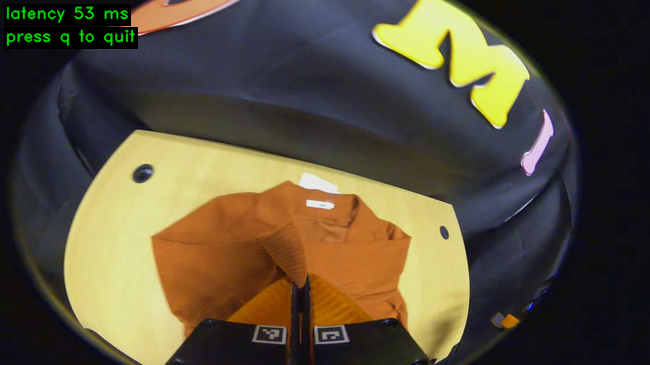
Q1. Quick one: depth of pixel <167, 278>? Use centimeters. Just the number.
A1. 14.9

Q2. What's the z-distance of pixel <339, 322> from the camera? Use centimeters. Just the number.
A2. 7.0

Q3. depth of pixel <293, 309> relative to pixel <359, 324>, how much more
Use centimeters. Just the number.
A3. 2.1

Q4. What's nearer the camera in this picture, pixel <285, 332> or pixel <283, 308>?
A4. pixel <285, 332>

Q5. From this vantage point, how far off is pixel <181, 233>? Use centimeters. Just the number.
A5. 20.0

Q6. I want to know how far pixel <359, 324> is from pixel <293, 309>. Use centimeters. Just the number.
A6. 4.1

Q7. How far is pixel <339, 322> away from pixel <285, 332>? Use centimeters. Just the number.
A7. 3.1

